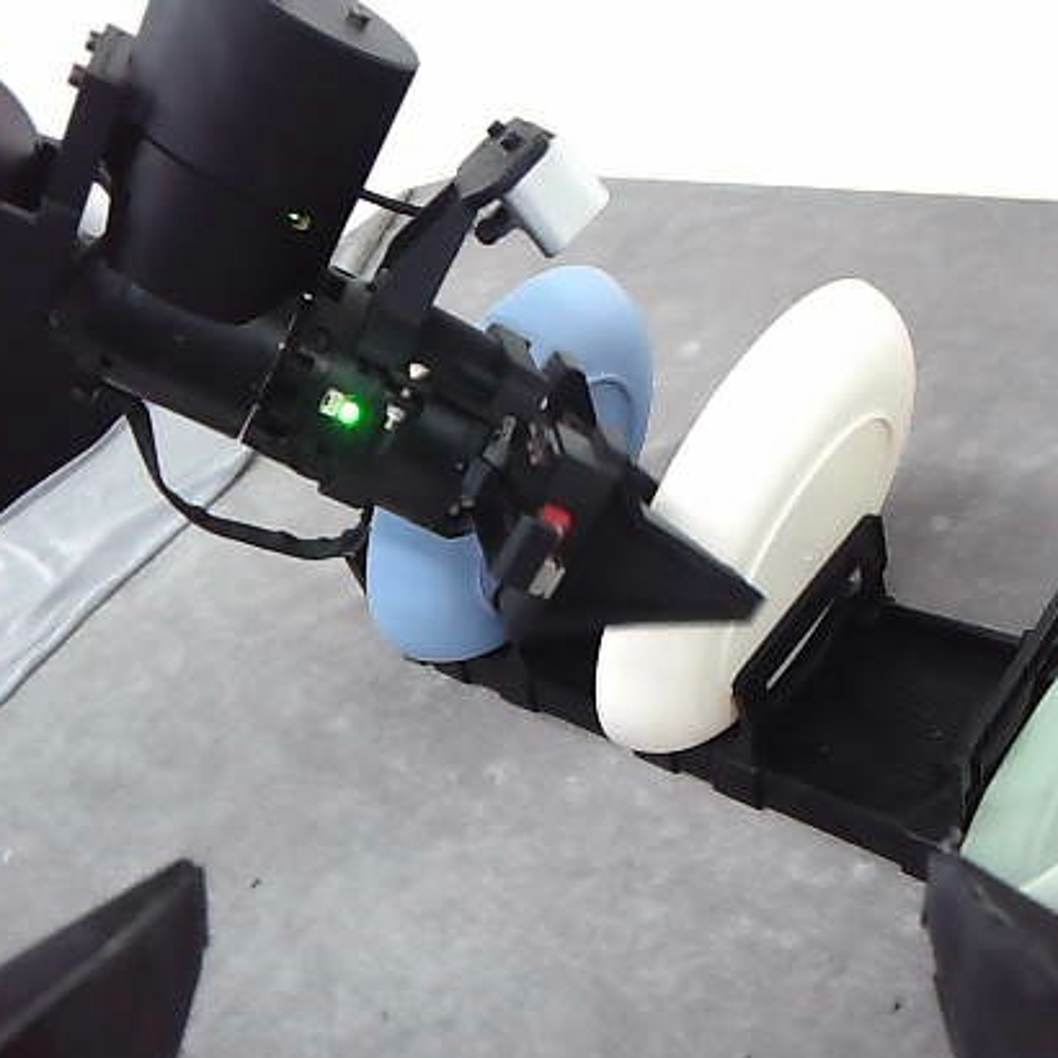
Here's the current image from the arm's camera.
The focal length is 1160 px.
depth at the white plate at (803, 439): 0.389 m.
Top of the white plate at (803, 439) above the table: 0.194 m.
